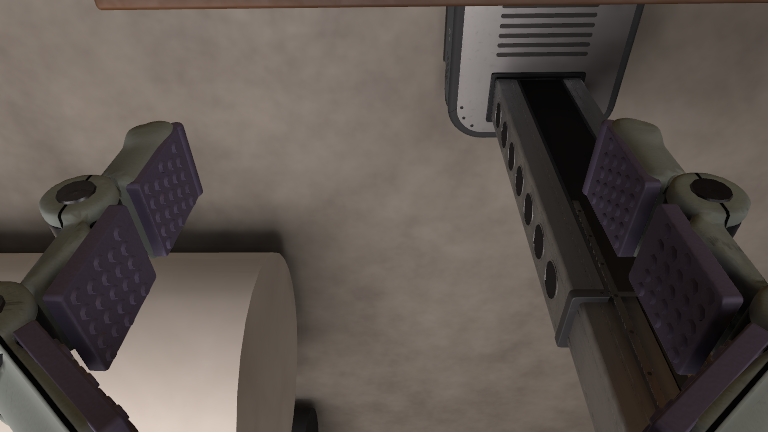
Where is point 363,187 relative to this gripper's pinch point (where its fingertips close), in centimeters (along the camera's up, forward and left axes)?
(8.0, 161.0, 7.1)

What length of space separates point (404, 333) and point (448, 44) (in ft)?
4.441

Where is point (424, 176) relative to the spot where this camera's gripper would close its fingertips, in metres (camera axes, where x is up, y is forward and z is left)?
(0.115, 1.578, -0.133)

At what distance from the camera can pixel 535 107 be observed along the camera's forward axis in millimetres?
1106

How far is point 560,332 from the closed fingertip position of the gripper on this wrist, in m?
0.681

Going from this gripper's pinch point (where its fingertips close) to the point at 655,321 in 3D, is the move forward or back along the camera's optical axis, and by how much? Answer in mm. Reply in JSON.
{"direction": "back", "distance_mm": 35}

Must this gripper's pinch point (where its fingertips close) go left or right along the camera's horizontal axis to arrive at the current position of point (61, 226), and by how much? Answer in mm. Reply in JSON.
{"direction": "left", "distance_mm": 67}

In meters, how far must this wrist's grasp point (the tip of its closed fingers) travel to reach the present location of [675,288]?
0.074

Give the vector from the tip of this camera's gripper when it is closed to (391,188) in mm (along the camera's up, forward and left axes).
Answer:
(77, 1612, -24)

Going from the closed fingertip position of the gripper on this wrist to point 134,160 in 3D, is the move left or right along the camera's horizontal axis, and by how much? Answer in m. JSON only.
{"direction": "left", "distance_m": 0.059}

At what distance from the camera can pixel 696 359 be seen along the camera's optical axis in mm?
95

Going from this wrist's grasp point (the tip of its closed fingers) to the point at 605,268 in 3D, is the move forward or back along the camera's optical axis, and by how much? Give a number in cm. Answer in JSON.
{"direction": "forward", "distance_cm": 59.4}

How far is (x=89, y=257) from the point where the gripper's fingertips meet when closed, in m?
0.075

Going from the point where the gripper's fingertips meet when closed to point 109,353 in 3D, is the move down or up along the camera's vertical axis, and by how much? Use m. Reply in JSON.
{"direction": "down", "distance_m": 0.043}

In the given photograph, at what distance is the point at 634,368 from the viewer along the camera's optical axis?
2.027 ft

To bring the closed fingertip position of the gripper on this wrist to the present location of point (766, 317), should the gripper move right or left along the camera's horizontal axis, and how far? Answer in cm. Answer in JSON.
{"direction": "right", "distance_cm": 5.8}

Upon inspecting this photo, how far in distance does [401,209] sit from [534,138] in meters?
0.842

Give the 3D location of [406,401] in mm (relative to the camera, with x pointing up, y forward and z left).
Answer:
(-938, 2605, -114)

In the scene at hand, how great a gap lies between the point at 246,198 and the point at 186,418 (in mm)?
743

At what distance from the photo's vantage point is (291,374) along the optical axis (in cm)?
203.2
